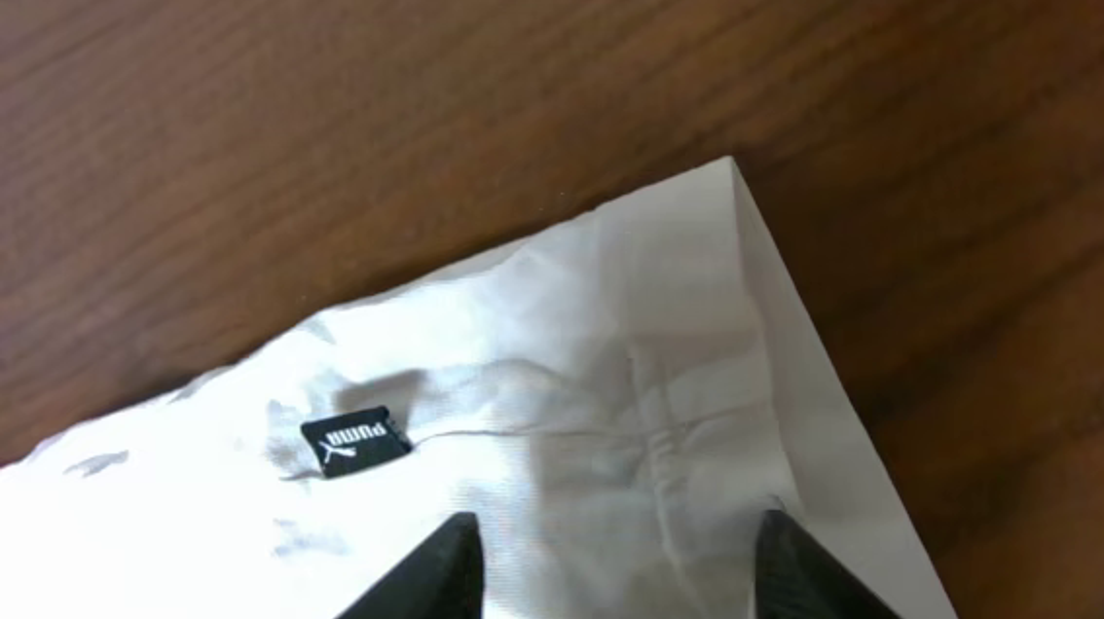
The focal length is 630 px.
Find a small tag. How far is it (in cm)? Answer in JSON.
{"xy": [357, 442], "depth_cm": 11.3}
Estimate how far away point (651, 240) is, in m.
0.107
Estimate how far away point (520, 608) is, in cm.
11.0
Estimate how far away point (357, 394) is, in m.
0.118
